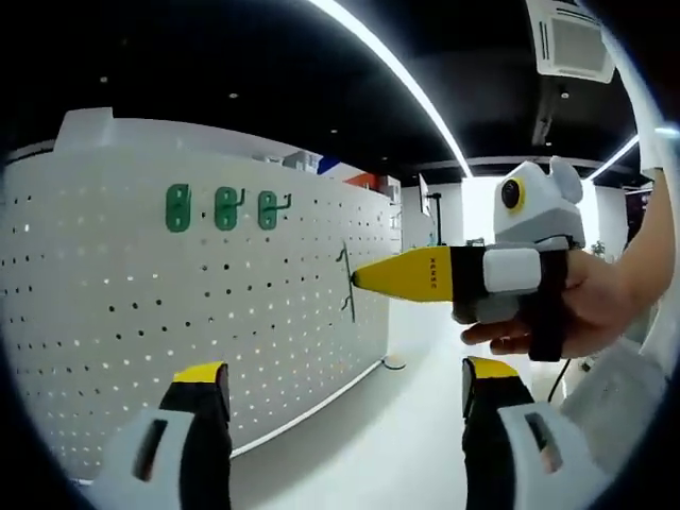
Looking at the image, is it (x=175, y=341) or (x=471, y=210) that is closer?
(x=175, y=341)

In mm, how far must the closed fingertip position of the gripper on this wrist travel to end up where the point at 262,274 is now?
151

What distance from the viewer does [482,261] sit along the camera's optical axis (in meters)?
0.093

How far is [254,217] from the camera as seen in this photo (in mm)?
229

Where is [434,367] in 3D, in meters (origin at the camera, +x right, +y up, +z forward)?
(0.204, -0.242, 0.436)

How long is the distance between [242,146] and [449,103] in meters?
2.902

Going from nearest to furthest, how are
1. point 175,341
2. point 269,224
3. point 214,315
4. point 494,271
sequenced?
point 494,271, point 175,341, point 214,315, point 269,224

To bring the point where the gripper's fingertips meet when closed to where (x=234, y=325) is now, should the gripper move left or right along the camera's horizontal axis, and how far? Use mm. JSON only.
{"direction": "left", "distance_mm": 114}

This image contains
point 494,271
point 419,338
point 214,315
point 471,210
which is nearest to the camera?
point 494,271

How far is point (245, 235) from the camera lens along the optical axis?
222mm

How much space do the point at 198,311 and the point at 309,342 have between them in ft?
0.548

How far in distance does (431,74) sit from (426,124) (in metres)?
1.200

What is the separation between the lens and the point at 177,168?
15.5 centimetres

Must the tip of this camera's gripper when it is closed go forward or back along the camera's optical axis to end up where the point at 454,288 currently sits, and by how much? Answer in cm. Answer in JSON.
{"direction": "back", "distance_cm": 2.9}

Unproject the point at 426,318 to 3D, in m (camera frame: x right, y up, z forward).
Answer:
(0.300, -0.212, 0.754)

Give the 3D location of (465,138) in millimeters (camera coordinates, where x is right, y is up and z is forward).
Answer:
(2207, 2176, 3189)

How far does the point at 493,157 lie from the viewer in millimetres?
3641

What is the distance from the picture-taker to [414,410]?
30.4 centimetres

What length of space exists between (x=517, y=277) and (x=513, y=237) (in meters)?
0.075

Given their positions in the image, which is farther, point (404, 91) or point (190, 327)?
point (404, 91)

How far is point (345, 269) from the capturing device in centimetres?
35.9

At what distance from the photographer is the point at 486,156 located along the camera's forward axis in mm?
3707

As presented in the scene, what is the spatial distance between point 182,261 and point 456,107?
11.690 feet

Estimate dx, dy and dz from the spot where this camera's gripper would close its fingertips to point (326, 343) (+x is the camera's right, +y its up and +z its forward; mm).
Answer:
(-23, -80, 207)

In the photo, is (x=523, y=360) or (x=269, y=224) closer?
(x=269, y=224)

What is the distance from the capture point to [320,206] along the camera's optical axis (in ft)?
1.007

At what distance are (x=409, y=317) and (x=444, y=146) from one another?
4.048m
